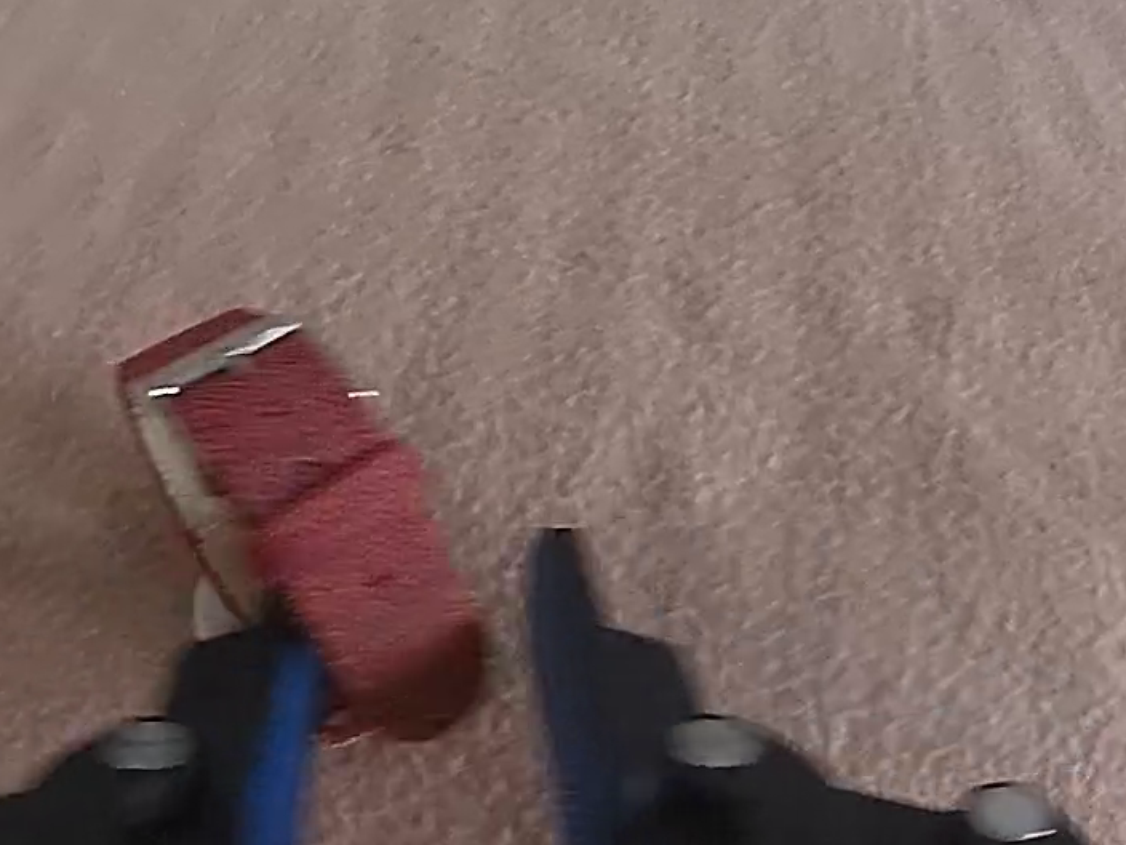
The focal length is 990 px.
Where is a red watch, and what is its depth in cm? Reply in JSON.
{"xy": [336, 520], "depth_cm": 10.0}
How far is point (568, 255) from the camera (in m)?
0.17
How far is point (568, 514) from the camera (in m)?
0.15
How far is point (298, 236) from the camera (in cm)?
18.2
